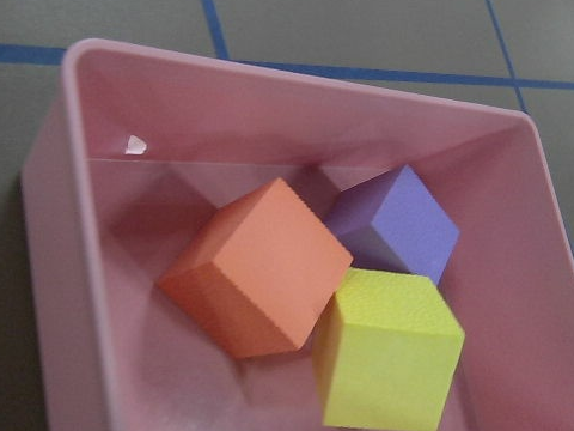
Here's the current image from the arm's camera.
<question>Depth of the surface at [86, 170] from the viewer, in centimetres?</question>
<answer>approximately 18.4 centimetres</answer>
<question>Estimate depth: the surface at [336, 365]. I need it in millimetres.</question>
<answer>approximately 273 millimetres</answer>
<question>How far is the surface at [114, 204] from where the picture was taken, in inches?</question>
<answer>approximately 11.3 inches</answer>
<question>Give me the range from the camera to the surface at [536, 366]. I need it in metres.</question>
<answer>approximately 0.390 metres</answer>
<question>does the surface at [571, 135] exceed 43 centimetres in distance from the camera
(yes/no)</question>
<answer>yes</answer>
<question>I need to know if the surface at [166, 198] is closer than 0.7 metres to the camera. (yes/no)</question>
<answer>yes</answer>
